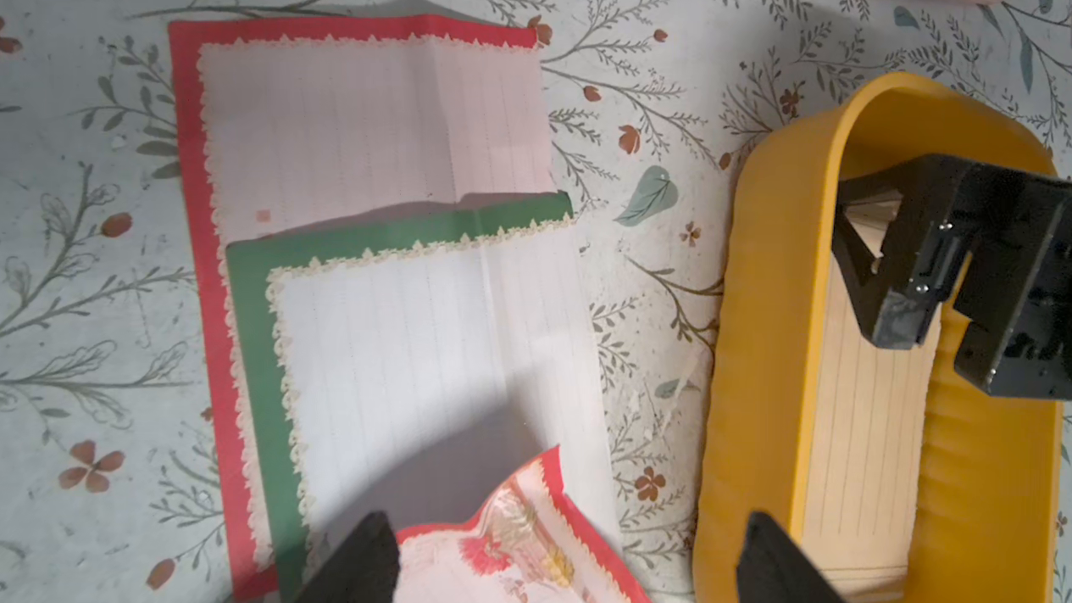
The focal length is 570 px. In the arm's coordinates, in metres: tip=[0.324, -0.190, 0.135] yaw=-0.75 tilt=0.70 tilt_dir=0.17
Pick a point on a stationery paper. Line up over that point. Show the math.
Stationery paper: pixel (421, 357)
Spot straight below the gripper: (416, 399)
Offset right in the picture ≈ 0.001 m
Offset up in the picture ≈ 0.013 m
Picture right, in the arm's axes = (cos(yaw), sin(yaw)) = (cos(-0.75), sin(-0.75)) = (0.732, -0.682)
Picture up, in the arm's axes = (-sin(yaw), cos(yaw)) = (0.682, 0.732)
Move = offset right × picture right + offset up × picture up = 0.001 × (0.732, -0.682) + 0.013 × (0.682, 0.732) = (0.010, 0.009) m
Goal = tip + move = (0.324, -0.190) + (0.010, 0.009) = (0.334, -0.181) m
Distance to move = √(0.010² + 0.009²) = 0.013 m
Already lined up (within 0.02 m)? 0.013 < 0.02, so yes
